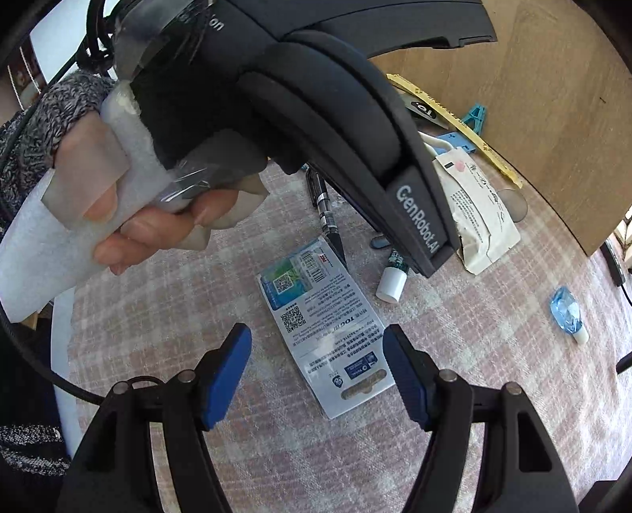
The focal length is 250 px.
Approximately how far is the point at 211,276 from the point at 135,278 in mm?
92

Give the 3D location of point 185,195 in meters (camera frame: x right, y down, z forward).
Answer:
(-0.044, -0.021, 0.073)

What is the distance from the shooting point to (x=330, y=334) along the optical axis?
136mm

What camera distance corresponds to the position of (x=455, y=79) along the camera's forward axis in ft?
0.742

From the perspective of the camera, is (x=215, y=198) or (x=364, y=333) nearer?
(x=215, y=198)

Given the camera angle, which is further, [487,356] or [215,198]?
[487,356]

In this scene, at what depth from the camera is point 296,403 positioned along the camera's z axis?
126 mm

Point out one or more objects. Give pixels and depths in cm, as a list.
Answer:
- blue card packet (322,330): 13.8 cm

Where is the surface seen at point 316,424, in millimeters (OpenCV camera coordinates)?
(1, 97, 118)

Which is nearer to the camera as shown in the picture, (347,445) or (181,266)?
(347,445)

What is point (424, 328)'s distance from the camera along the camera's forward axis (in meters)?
0.140

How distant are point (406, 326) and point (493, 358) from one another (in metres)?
0.068

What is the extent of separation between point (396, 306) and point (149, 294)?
0.199 meters

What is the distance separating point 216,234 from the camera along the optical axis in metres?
0.199

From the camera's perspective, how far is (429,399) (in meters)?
0.062

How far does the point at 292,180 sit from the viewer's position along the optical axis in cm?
22.1

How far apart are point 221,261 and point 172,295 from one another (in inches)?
2.03

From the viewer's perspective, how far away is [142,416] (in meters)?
0.054
